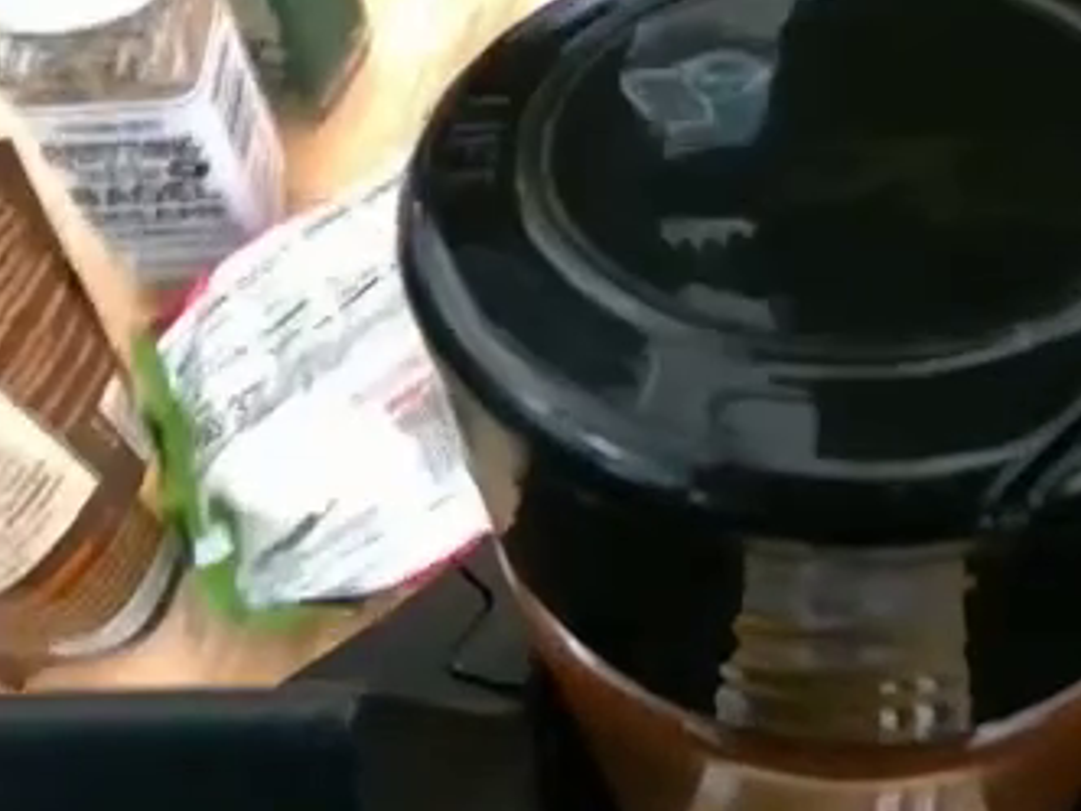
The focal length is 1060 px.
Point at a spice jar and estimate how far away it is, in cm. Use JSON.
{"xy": [122, 73], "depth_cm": 22.4}
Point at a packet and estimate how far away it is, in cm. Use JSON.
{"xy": [333, 506], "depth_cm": 21.8}
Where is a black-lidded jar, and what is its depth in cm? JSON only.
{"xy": [861, 226], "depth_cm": 5.0}
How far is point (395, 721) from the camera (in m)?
0.039
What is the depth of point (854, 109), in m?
0.055
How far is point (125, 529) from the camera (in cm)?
21.8
